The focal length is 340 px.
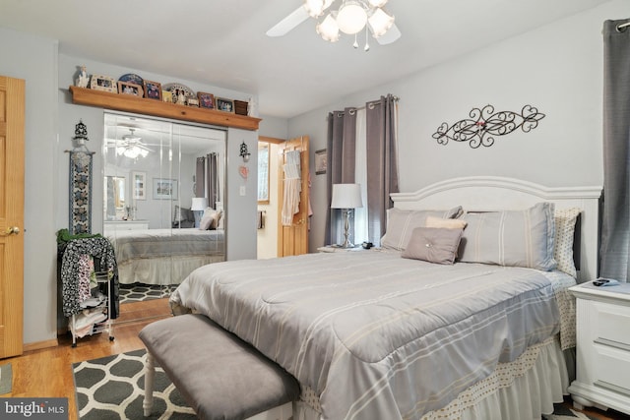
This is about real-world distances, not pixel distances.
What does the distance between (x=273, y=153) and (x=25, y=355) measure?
4.25 metres

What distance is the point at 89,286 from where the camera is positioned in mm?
2852

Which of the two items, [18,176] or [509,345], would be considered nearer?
[509,345]

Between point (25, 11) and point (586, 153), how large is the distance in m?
4.11

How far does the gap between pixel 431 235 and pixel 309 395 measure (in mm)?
1604

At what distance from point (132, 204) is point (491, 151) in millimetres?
3422

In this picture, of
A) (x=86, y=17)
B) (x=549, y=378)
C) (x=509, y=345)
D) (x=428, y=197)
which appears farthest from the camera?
(x=428, y=197)

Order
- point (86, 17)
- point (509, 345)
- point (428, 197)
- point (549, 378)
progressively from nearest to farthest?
point (509, 345)
point (549, 378)
point (86, 17)
point (428, 197)

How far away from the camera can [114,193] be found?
3309 mm

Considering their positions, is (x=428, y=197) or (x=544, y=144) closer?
(x=544, y=144)

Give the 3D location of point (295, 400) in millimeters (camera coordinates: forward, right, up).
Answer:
(1261, -71, -708)

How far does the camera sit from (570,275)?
219 centimetres

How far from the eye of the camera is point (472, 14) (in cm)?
245

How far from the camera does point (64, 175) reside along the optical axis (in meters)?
3.08

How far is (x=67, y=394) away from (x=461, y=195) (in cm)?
320

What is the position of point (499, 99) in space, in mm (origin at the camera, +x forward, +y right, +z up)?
(2871, 1558, 930)

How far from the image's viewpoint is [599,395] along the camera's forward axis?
1829 millimetres

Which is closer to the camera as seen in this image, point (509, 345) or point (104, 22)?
point (509, 345)

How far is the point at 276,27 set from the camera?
2.00 m

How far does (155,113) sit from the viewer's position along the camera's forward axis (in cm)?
348

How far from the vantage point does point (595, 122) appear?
92.6 inches

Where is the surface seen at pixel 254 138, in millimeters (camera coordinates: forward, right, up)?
(4246, -756, 897)

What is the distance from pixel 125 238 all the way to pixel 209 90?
1881 mm
